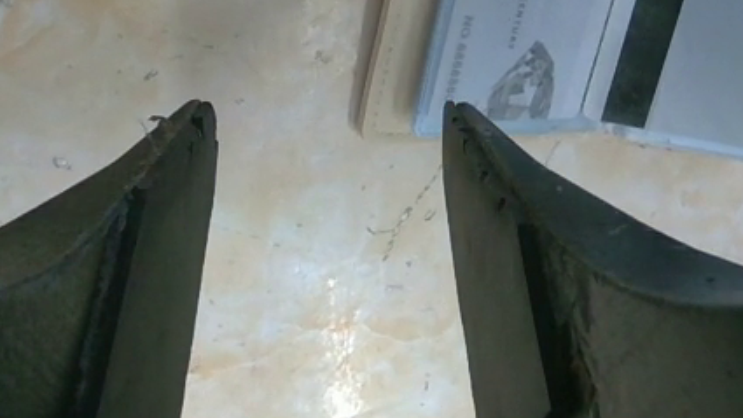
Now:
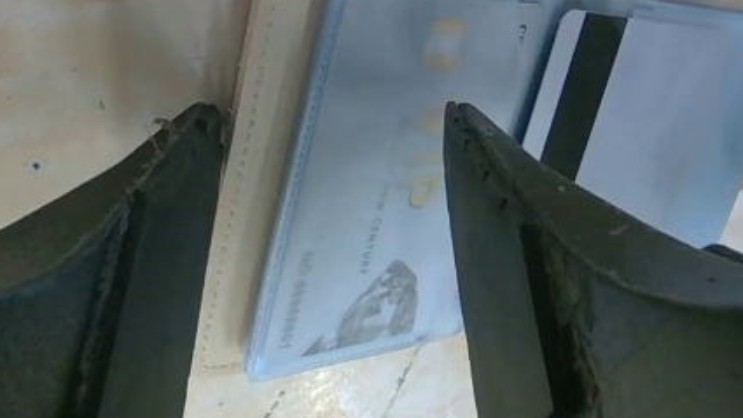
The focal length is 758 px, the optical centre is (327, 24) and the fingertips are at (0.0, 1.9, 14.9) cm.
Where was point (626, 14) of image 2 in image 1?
out of view
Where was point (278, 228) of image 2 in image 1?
out of view
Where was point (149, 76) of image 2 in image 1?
out of view
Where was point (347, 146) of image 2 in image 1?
out of view
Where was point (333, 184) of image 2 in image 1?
out of view
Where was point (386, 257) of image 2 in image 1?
[530, 36]
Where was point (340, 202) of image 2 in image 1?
out of view
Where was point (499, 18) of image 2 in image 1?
out of view
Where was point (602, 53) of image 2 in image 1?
out of view
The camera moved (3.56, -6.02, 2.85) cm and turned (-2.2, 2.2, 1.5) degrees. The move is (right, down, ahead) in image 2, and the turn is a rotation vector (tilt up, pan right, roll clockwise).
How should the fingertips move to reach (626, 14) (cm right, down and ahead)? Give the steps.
Same point in image 1: out of view, so can't triangulate
Depth ≈ 17.8 cm
Right of the camera = (x - centre x) * depth / focal length = (626 - 327) * 17.8 / 758 = 7.0 cm
Down from the camera = (y - centre y) * depth / focal length = (14 - 24) * 17.8 / 758 = -0.2 cm
From the fingertips = (right, down, depth) - fingertips = (7.0, -0.2, 17.8) - (0.0, 1.9, 14.9) = (7.0, -2.1, 2.9) cm
Is that point where the fingertips would close? no
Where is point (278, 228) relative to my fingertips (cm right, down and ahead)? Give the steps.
Same point in image 1: out of view, so can't triangulate
Depth ≈ 15.9 cm
Right of the camera = (x - centre x) * depth / focal length = (278 - 327) * 15.9 / 758 = -1.0 cm
Down from the camera = (y - centre y) * depth / focal length = (228 - 24) * 15.9 / 758 = 4.3 cm
From the fingertips = (right, down, depth) - fingertips = (-1.0, 4.3, 15.9) - (0.0, 1.9, 14.9) = (-1.0, 2.4, 1.0) cm
Is that point where the fingertips would close? no
